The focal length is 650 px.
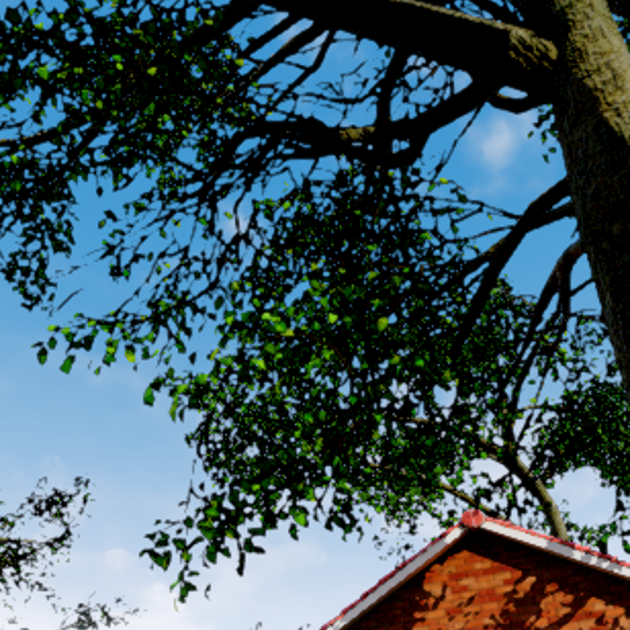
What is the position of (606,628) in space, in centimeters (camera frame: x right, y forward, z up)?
(485, 983, -521)

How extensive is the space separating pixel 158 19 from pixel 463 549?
9.43 m

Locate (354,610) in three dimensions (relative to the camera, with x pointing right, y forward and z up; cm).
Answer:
(74, 1107, -537)

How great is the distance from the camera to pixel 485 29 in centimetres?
333

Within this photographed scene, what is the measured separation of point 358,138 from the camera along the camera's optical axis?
4366mm

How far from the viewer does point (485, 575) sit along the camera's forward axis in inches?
432

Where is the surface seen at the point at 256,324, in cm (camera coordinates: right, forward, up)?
(-74, 884, -20)

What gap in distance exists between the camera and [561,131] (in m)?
2.89

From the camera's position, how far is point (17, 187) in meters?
6.94

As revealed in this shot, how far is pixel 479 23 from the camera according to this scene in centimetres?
335

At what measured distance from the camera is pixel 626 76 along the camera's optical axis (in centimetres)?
272

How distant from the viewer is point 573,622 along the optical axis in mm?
10046

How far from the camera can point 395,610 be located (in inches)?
438
